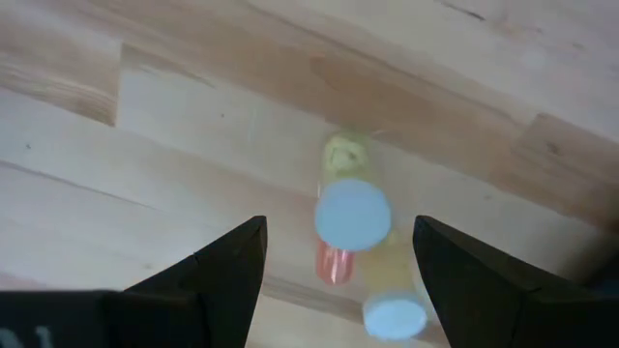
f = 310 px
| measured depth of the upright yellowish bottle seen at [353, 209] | 10.7 cm. |
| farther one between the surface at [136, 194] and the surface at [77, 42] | The surface at [136, 194]. |
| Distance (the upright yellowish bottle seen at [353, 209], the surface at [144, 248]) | 15.8 cm. |
